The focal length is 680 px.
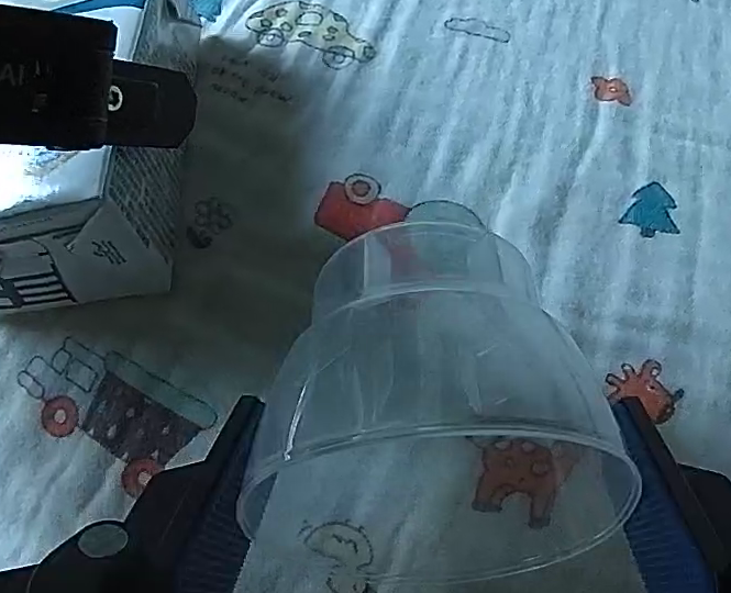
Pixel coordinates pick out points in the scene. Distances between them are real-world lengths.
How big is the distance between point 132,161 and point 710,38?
0.615 feet

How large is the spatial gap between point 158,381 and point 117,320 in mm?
23

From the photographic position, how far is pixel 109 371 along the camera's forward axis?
165mm

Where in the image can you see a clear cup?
(438, 393)

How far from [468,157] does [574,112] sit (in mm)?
36

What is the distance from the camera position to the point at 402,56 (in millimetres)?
206

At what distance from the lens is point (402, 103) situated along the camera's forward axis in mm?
196

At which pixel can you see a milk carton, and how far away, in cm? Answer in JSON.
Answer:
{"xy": [75, 174], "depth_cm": 14.0}

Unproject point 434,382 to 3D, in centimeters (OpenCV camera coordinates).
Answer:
(0.9, 1.2, 9.1)

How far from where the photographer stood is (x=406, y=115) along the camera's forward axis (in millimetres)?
194

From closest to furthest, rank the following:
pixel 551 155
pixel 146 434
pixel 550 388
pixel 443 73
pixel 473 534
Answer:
pixel 550 388, pixel 473 534, pixel 146 434, pixel 551 155, pixel 443 73

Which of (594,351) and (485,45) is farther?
(485,45)

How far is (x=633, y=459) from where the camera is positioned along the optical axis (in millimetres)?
95

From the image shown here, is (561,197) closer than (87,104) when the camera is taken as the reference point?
No

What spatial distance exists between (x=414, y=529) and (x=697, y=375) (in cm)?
7.4

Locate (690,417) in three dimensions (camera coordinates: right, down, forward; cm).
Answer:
(7.4, 2.9, 14.1)

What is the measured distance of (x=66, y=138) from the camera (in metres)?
0.10

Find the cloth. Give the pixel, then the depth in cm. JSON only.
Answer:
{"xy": [657, 42], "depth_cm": 19.9}

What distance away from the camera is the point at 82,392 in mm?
163

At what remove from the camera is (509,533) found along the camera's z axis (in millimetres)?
134
